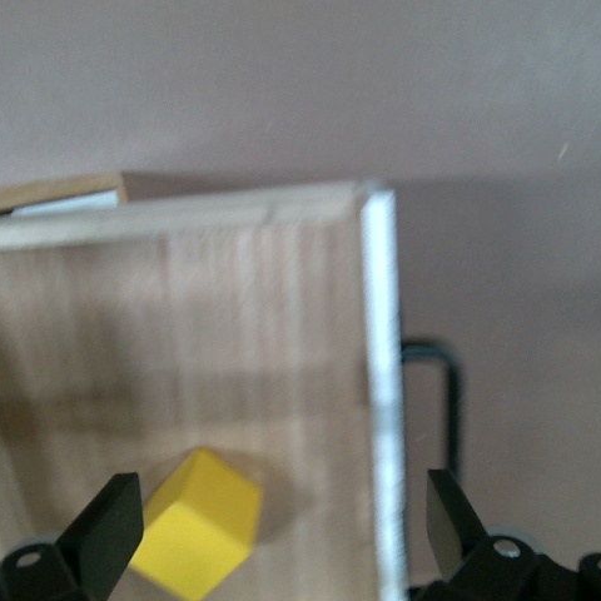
**Question:** what correction lines the end effector up with the yellow block? horizontal and vertical
Answer in centimetres.
**Answer:** left 4.6 and down 5.8

**Question:** How far forward must the end effector still travel before its fingertips draw even with the yellow block, in centimetres?
**Answer:** 7.1

